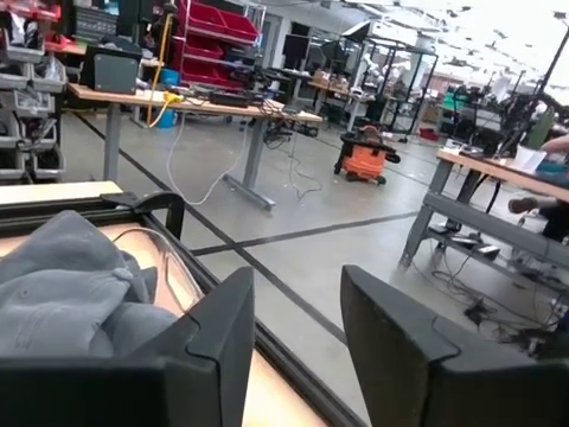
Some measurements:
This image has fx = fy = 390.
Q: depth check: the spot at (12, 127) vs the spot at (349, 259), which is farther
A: spot at (349, 259)
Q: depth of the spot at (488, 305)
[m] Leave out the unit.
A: 2.45
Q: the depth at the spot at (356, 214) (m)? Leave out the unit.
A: 3.42
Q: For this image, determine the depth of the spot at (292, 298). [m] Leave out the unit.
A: 2.05
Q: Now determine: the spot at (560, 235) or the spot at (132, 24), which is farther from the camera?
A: spot at (132, 24)
